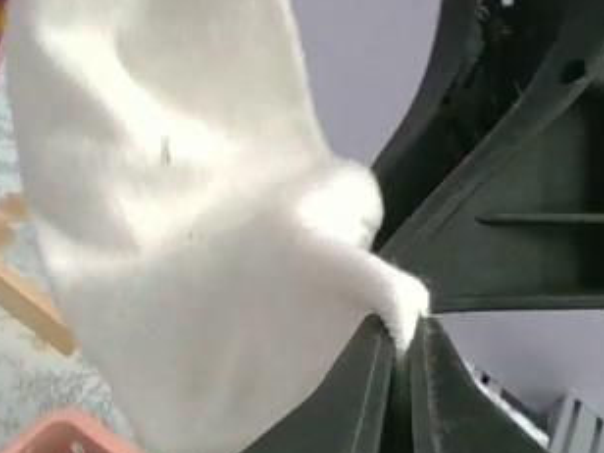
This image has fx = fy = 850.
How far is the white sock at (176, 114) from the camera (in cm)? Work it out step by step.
Actual size ≈ 6.7 cm
Endpoints: (22, 171), (304, 68)
Size in the image = √((304 - 22)² + (171 - 68)²) = 300 px
Distance from the camera = focal length · actual size / size in the image = 850 · 6.7 / 300 = 19.0 cm
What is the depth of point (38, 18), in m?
0.169
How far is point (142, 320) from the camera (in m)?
0.184
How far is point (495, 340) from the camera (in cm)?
87.4
